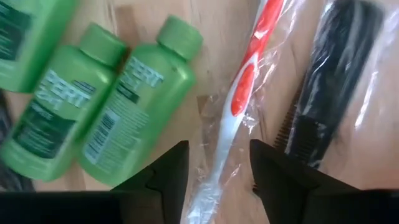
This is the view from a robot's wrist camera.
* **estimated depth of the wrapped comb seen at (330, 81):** 11.4 centimetres
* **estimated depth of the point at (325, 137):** 11.6 centimetres
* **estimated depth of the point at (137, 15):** 12.2 centimetres
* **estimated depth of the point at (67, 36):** 12.8 centimetres
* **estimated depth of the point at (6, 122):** 14.2 centimetres
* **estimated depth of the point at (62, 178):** 14.2 centimetres
